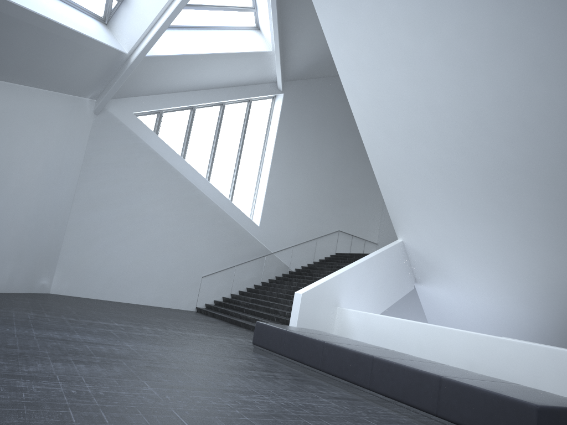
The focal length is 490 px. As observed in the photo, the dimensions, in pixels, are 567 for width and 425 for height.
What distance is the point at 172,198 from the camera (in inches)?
678

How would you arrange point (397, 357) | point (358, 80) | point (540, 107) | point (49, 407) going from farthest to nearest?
point (358, 80) > point (540, 107) > point (397, 357) > point (49, 407)

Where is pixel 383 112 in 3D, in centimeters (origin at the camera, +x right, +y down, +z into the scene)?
(264, -266, 1299)

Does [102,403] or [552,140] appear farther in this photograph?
[552,140]

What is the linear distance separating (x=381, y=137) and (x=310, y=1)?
5771 mm

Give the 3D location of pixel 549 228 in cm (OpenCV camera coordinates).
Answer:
(579, 36, 1069)

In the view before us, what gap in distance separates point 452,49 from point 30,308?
985cm

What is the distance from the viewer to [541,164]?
969cm

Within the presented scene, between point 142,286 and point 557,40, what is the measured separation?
44.5ft

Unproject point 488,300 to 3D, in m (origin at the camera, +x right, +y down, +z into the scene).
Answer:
(6.20, 2.65, 14.84)

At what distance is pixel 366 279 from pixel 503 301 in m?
3.94

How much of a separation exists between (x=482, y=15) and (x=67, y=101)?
1066 cm

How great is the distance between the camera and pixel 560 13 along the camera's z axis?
7475 mm

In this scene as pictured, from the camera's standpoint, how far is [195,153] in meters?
18.6

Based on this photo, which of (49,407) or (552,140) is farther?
(552,140)

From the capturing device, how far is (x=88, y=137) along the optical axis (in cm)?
1507

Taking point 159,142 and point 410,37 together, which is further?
point 159,142

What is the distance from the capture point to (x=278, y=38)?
1670cm

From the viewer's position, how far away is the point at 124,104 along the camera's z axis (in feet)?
52.3

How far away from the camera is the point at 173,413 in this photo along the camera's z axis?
13.7 feet

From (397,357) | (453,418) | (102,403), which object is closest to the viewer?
(102,403)

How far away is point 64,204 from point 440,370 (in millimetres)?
11876

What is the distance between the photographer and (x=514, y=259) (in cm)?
1246
